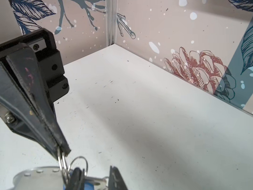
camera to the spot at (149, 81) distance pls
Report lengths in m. From the viewpoint of this photo, the spot at (149, 81) is 0.644 m away.
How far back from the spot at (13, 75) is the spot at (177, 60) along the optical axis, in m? From the viewpoint, the spot at (177, 60) is farther than the spot at (13, 75) by approximately 0.583 m.
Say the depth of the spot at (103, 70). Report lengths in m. In camera coordinates, the spot at (103, 70) has a depth of 0.685 m.
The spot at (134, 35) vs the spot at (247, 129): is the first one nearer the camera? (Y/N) N.
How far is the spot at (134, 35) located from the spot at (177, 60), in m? The distance from the spot at (134, 35) to the spot at (177, 60) is 0.239 m.
